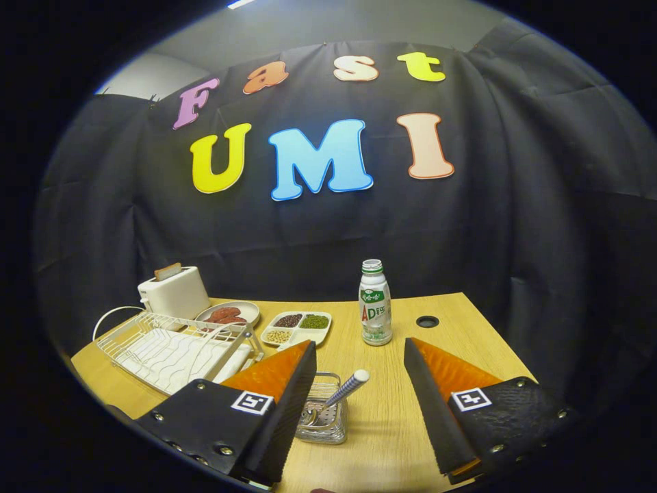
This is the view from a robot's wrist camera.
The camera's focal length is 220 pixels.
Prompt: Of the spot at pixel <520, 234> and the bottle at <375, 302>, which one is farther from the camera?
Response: the spot at pixel <520, 234>

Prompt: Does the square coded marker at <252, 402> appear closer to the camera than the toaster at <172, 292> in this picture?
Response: yes

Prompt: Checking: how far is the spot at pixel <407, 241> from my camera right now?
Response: 70.8 cm

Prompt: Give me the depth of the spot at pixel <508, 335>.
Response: 55.4 cm

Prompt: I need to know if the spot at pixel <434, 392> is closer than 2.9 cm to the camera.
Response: no

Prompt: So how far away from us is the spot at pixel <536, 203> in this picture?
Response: 46.2 cm

